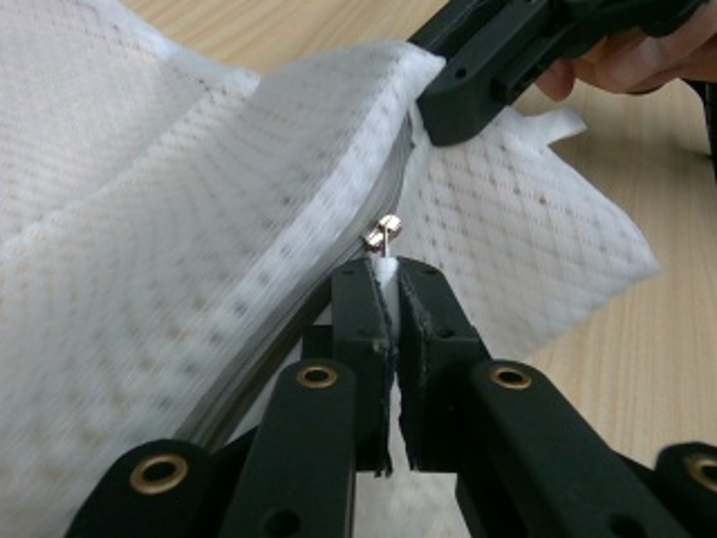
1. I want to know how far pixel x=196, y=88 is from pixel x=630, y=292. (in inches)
About 7.8 inches.
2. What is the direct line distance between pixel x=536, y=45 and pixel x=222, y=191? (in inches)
The distance is about 3.7 inches.
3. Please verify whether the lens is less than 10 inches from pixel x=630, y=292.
Yep.
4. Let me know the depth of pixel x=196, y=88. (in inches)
That's 7.9 inches.
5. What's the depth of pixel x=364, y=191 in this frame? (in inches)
Pixel x=364, y=191 sits about 4.1 inches away.
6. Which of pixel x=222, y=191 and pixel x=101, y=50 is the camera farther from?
I think pixel x=101, y=50.
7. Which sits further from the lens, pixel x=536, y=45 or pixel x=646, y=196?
The more distant is pixel x=646, y=196.
